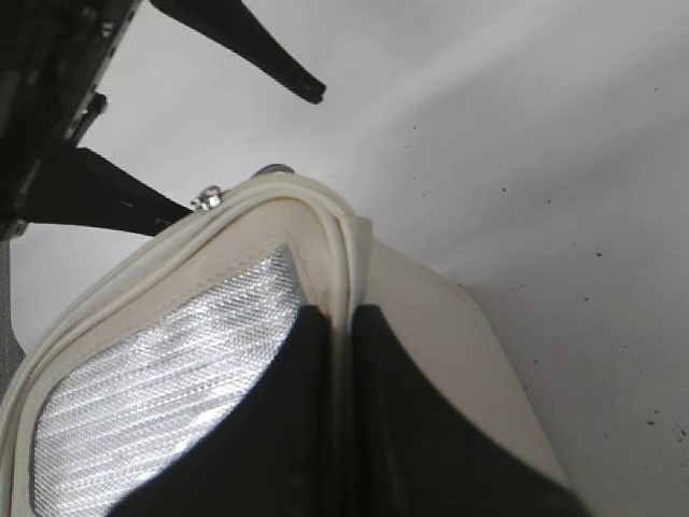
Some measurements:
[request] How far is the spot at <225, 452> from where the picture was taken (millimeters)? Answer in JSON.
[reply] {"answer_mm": 67}
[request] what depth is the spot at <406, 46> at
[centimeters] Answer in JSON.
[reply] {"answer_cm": 28.4}
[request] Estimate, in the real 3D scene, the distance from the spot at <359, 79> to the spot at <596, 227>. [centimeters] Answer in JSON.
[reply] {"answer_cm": 15.2}
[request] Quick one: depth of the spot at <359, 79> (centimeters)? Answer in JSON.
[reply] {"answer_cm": 29.5}
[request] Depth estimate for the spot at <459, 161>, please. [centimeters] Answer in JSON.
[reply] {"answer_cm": 24.7}
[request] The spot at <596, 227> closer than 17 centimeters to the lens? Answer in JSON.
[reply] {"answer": false}
